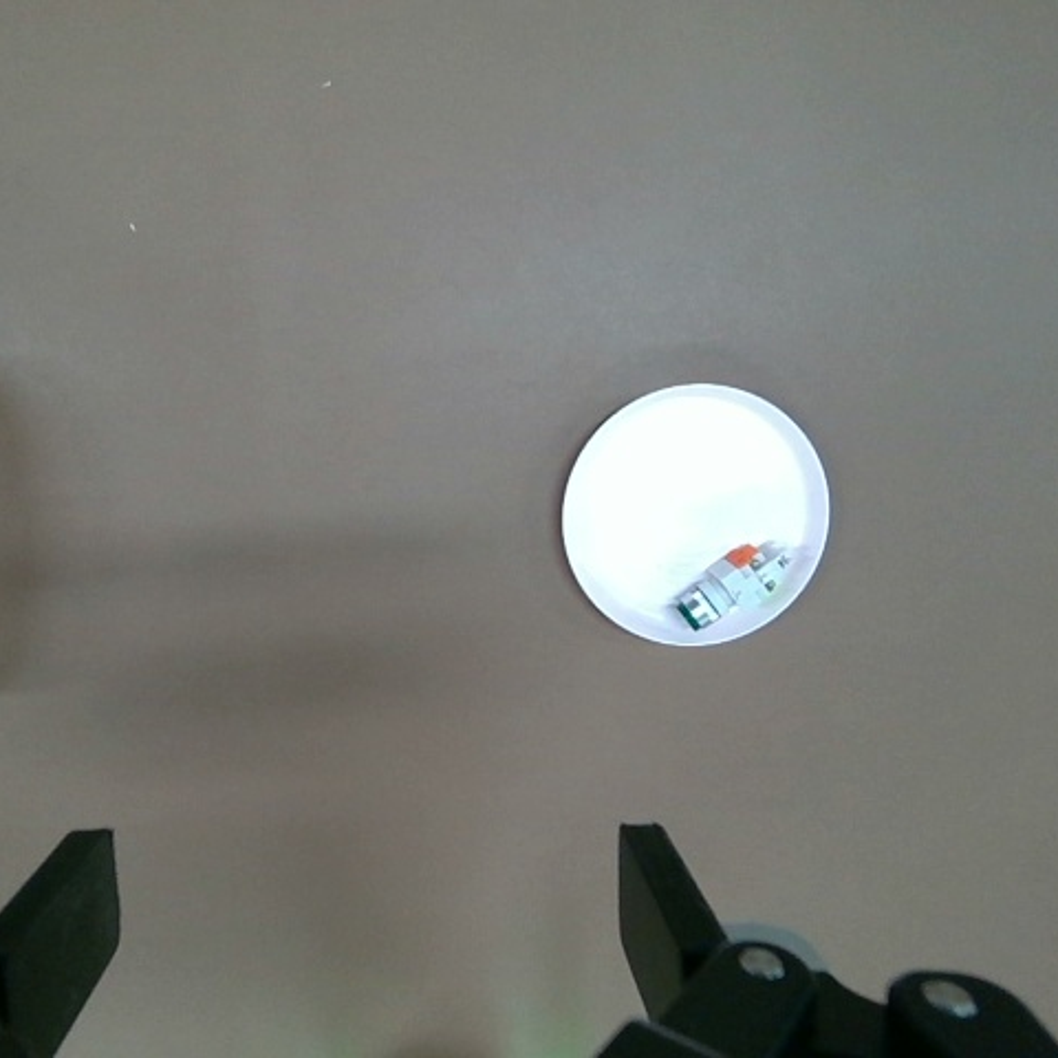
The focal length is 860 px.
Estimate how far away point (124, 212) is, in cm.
59.6
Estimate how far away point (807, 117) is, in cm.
56.4
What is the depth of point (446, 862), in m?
0.66
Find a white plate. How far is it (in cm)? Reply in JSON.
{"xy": [695, 472], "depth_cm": 59.9}
